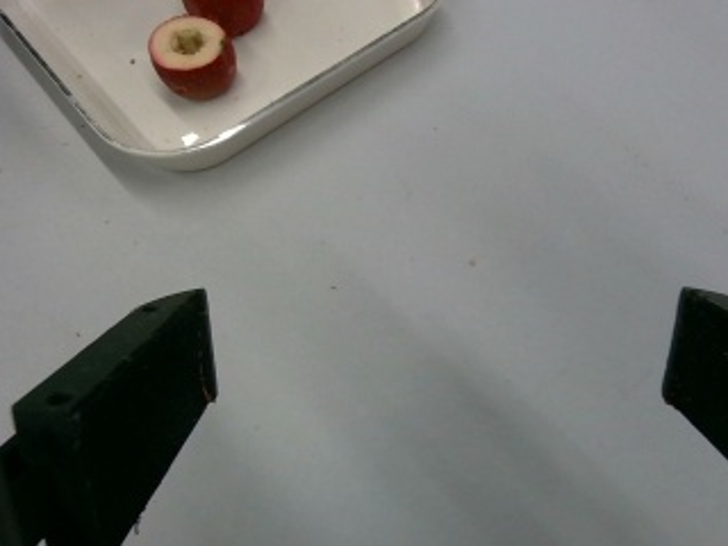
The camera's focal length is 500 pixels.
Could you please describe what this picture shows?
Two dark gripper fingers extend over a pale surface marked with small specks, and a white tray holding red, apple-like objects is partly visible at the upper left.
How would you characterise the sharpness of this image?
Somewhat soft and slightly grainy.
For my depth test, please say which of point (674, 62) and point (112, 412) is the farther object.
point (674, 62)
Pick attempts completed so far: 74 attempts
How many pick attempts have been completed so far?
A total of 74 pick attempts have been completed so far.
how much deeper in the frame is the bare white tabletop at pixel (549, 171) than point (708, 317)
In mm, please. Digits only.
101
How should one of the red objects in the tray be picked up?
It should be grasped gently around its sides to avoid bruising or crushing it.
